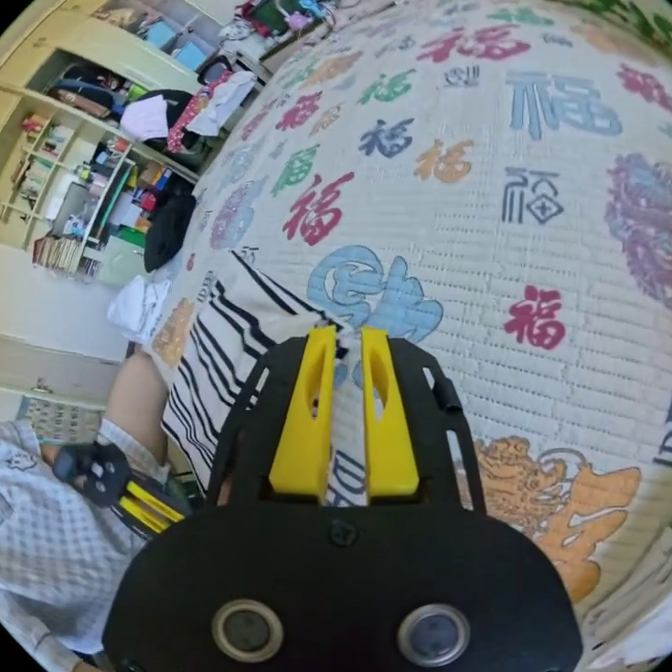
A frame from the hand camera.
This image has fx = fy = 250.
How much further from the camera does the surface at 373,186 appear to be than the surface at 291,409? roughly 7.1 in
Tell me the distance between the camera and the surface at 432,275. roughly 8.0 in
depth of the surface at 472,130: roughly 7.8 in
